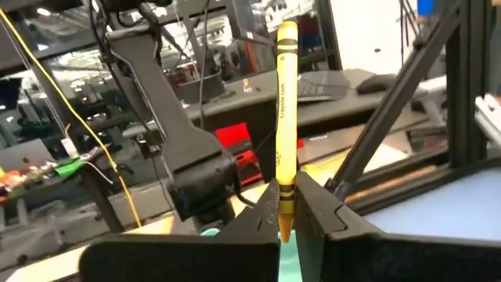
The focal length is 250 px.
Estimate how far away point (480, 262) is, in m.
0.035
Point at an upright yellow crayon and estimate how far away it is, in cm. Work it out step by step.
Position in the image: (287, 126)
Endpoints: (285, 242), (287, 21)
Span in pixels = sqrt((287 - 285)^2 + (242 - 21)^2) = 221 px
True span: about 8.1 cm
Distance = focal length * true span / span in pixels = 250 * 8.1 / 221 = 9.2 cm
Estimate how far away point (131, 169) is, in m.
2.919
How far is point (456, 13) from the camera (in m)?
0.279
